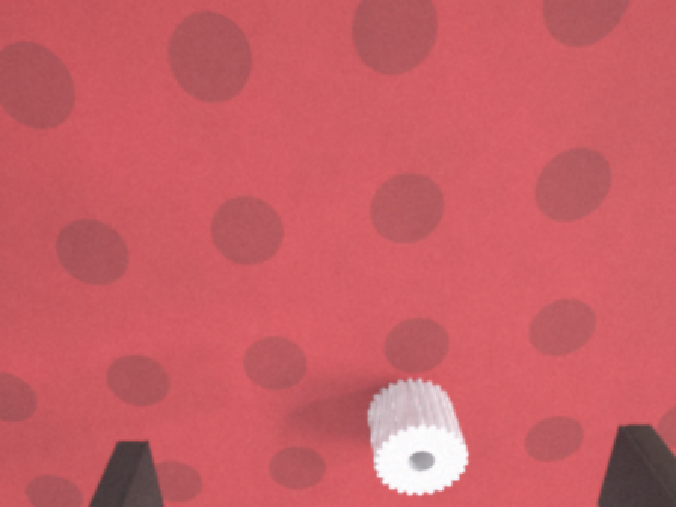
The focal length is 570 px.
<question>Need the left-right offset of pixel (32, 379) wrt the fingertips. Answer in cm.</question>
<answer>left 10.7cm</answer>
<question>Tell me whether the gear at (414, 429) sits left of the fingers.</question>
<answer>no</answer>
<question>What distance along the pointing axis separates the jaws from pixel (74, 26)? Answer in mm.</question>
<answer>69mm</answer>
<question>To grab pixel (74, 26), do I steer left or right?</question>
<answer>left</answer>
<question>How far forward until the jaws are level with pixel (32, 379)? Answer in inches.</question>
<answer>2.7in</answer>
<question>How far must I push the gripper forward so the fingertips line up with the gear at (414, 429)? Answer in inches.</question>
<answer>1.8in</answer>
